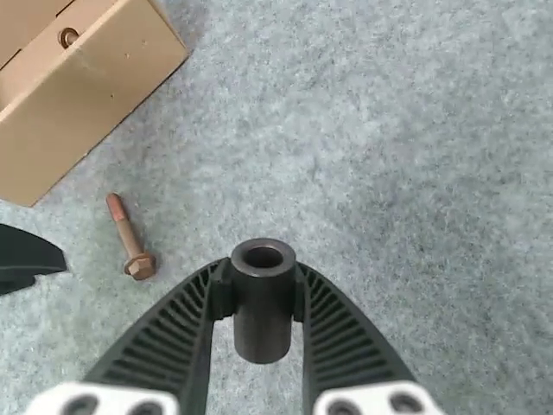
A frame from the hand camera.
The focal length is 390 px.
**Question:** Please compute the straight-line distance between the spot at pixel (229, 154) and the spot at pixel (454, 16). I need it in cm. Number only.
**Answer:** 17.5

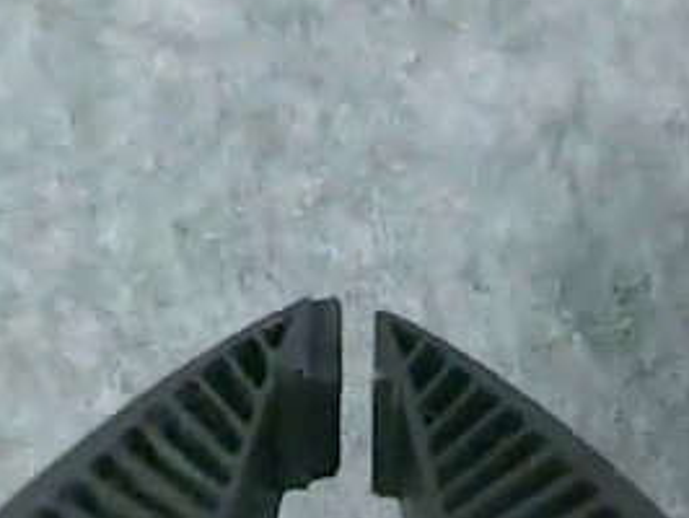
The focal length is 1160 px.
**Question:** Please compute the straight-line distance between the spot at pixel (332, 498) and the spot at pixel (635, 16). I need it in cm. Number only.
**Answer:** 10.3

